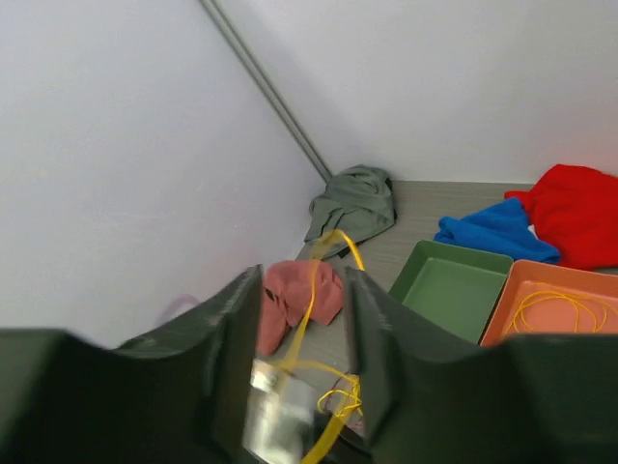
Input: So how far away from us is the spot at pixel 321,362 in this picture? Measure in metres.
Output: Around 0.746 m
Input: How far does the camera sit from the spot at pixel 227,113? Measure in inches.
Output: Around 34.6 in
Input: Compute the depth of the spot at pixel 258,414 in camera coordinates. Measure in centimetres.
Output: Around 30.0 cm
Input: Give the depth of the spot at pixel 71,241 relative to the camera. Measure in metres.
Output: Around 0.699 m
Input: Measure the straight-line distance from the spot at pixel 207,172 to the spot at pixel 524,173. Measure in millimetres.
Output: Around 672 mm
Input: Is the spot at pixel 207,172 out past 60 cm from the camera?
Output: Yes
